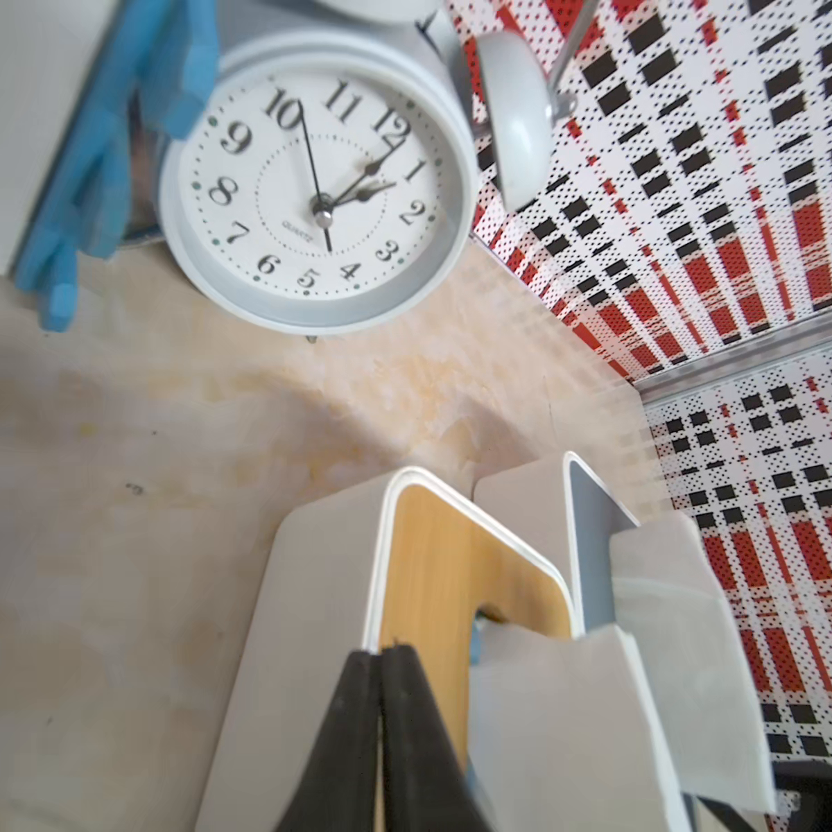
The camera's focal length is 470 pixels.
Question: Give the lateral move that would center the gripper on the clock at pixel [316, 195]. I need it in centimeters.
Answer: left by 2.0cm

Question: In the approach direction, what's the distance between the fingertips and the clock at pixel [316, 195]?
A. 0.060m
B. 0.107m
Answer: B.

